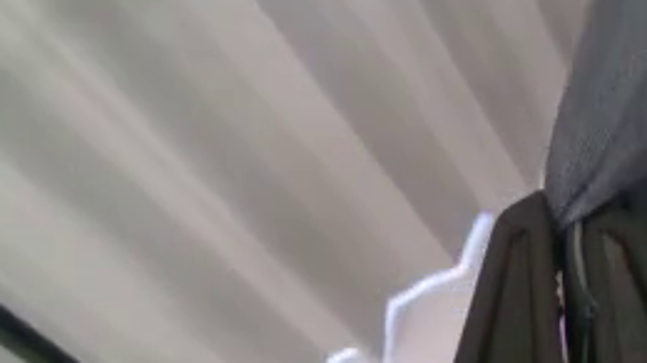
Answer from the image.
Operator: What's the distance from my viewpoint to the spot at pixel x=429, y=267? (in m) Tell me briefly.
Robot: That's 1.52 m.
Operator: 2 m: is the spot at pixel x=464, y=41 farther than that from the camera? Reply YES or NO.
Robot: NO
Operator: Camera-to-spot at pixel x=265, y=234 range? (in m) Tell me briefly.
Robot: It's about 1.35 m away.
